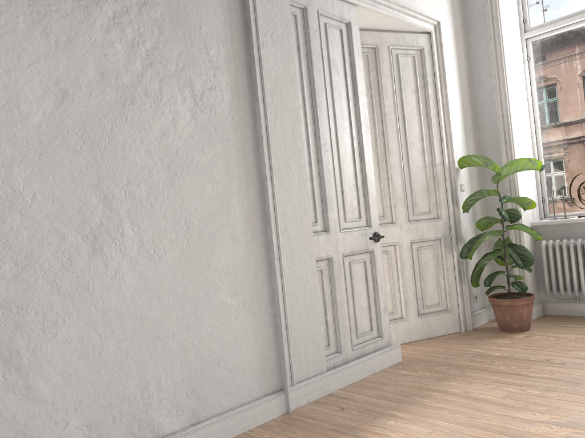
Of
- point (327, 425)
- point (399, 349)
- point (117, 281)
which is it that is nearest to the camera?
point (117, 281)

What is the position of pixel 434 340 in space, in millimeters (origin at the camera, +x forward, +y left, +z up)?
(4513, -1265, -1042)

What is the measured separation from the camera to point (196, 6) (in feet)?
9.49

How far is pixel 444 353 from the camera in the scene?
4.06m

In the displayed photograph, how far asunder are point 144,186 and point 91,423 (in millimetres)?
1148

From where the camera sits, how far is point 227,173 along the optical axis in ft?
9.70

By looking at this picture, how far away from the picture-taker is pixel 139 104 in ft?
8.52

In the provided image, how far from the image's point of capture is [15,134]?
218cm

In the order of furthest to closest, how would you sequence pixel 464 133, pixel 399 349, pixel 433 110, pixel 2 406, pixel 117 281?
pixel 464 133
pixel 433 110
pixel 399 349
pixel 117 281
pixel 2 406

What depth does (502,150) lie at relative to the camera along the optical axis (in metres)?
5.01

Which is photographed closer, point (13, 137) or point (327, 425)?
point (13, 137)

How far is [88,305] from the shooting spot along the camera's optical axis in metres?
2.34

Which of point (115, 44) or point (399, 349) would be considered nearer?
point (115, 44)

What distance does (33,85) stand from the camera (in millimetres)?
2248

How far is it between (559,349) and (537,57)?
3061mm

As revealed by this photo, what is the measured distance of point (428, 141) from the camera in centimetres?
470

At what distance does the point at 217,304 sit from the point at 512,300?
9.31 feet

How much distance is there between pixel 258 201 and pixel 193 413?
49.7 inches

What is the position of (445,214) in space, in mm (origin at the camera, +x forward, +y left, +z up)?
(4708, -1420, 80)

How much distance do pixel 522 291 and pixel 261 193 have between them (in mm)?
2669

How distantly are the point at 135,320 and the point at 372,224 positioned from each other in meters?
2.05

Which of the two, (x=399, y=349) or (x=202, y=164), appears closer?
(x=202, y=164)

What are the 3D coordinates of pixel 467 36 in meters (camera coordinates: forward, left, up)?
(5.23, -1.80, 1.93)
